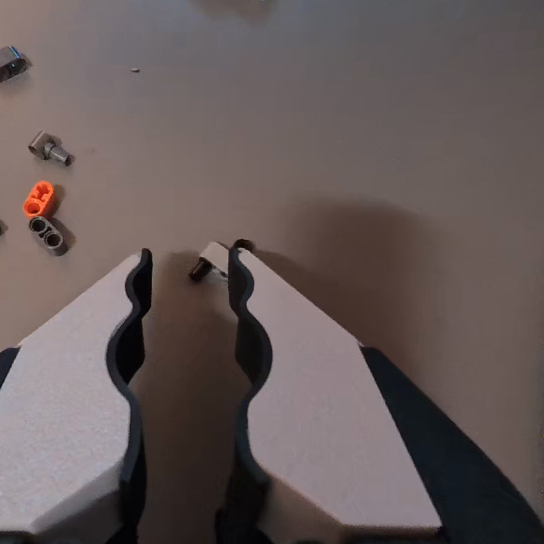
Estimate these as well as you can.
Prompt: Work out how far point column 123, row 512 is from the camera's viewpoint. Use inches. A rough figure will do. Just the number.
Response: 3

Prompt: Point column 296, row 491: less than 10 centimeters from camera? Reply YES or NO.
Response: YES.

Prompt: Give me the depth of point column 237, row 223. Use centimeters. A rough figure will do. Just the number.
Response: 19

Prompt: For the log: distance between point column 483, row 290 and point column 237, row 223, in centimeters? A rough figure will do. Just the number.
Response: 10

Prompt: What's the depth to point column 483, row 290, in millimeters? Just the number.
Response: 205

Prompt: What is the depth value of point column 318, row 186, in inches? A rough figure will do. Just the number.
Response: 8

